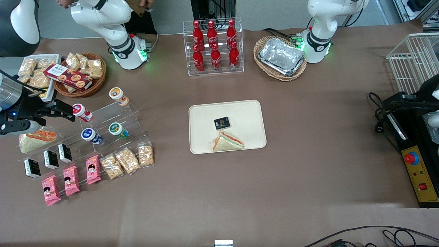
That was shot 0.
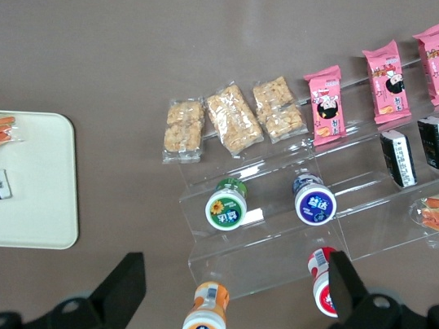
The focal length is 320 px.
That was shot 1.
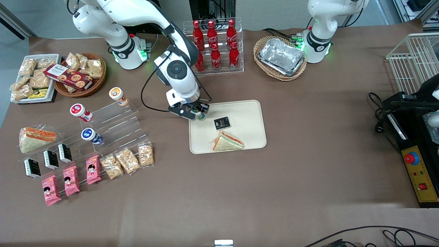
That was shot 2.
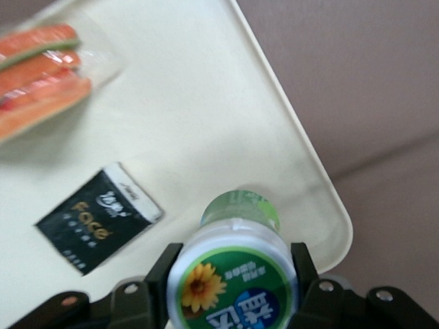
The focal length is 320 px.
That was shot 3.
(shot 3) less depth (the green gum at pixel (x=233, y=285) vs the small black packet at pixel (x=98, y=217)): green gum
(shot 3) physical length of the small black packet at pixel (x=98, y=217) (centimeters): 7
